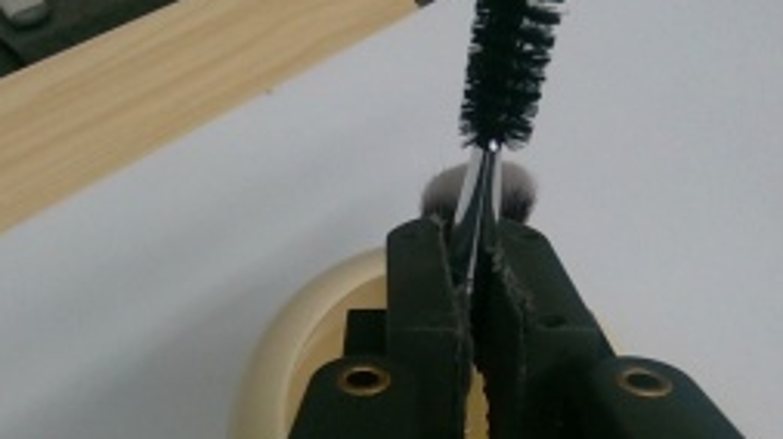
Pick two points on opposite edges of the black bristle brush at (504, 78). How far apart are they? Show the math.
Physical size ≈ 1.1 cm
Endpoints: (468, 69), (540, 87)
Apparent size = √((540 − 468)² + (87 − 69)²) = 74 px
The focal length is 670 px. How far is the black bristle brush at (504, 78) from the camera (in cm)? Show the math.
Depth = focal length × physical size ÷ apparent size = 670 × 1.1 ÷ 74 = 10.0 cm
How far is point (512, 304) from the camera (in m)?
0.086
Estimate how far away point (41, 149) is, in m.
0.314
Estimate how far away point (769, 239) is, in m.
0.320
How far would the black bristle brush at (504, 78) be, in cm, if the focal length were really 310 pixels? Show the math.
Depth = focal length × physical size ÷ apparent size = 310 × 1.1 ÷ 74 = 4.6 cm
